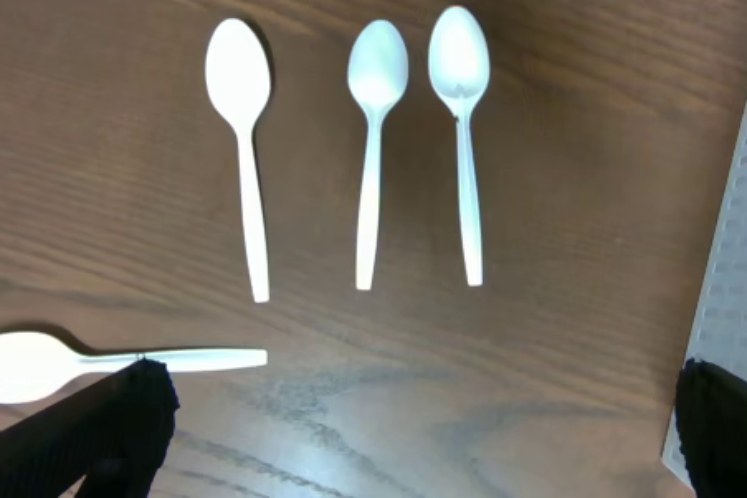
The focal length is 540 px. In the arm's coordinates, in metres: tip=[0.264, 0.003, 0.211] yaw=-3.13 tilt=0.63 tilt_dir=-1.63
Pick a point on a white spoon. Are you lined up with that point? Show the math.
White spoon: pixel (12, 366)
Spot straight below the gripper: (396, 323)
Gap right in the picture ≈ -0.216 m
Gap up in the picture ≈ -0.026 m
Picture right, in the arm's axes = (cos(yaw), sin(yaw)) = (cos(-3.13), sin(-3.13)) = (-1.000, -0.012)
Picture up, in the arm's axes = (-sin(yaw), cos(yaw)) = (0.012, -1.000)
Move = gap right · picture right + gap up · picture up = -0.216 · (-1.000, -0.012) + (-0.026) · (0.012, -1.000) = (0.216, 0.029) m
Goal = tip + move = (0.264, 0.003) + (0.216, 0.029) = (0.480, 0.032) m
Distance to move = √(0.216² + 0.029²) = 0.218 m
Lined up (within 0.02 m)? 0.218 ≥ 0.02, so no
